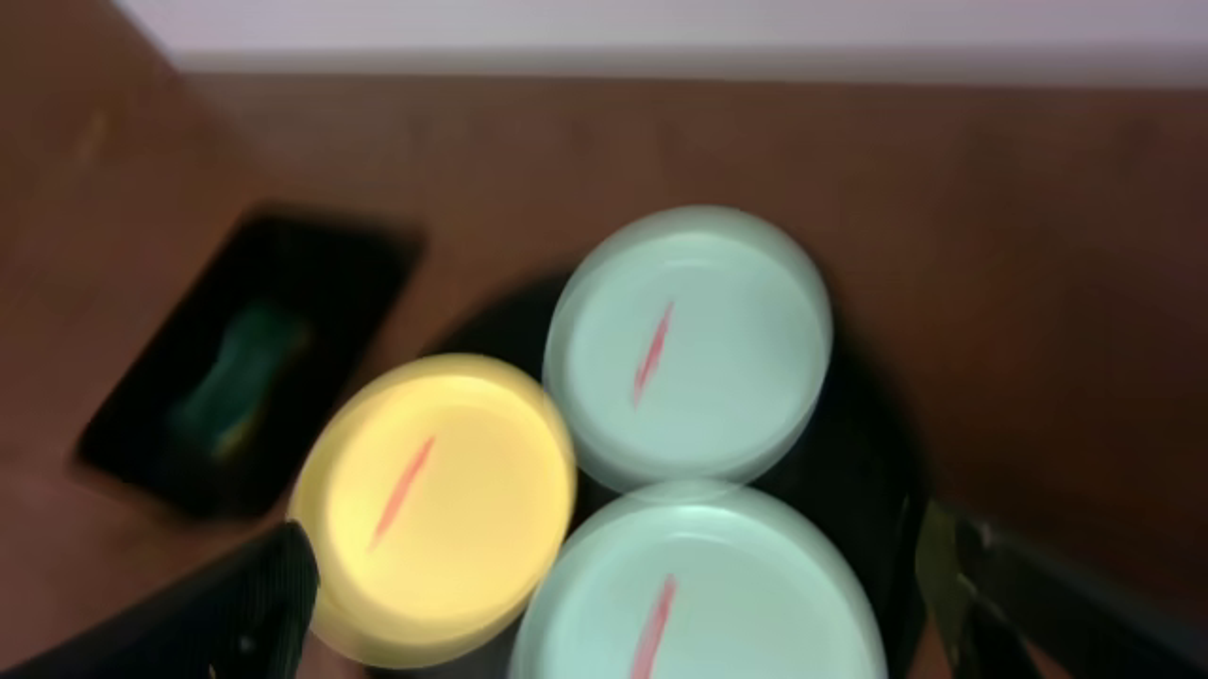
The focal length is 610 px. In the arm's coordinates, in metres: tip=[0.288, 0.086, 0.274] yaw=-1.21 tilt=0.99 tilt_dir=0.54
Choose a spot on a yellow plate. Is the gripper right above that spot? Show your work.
Yellow plate: pixel (444, 500)
Going straight down, the gripper lands at: (739, 663)
Gap right in the picture ≈ -0.182 m
Gap up in the picture ≈ 0.098 m
Picture right, in the arm's axes = (cos(yaw), sin(yaw)) = (cos(-1.21), sin(-1.21)) = (0.353, -0.936)
Picture up, in the arm's axes = (-sin(yaw), cos(yaw)) = (0.936, 0.353)
Move = gap right × picture right + gap up × picture up = -0.182 × (0.353, -0.936) + 0.098 × (0.936, 0.353) = (0.027, 0.205) m
Target = tip + move = (0.288, 0.086) + (0.027, 0.205) = (0.315, 0.291) m
Length of the move = √(0.027² + 0.205²) = 0.207 m
Lined up (within 0.02 m)? 0.207 ≥ 0.02, so no
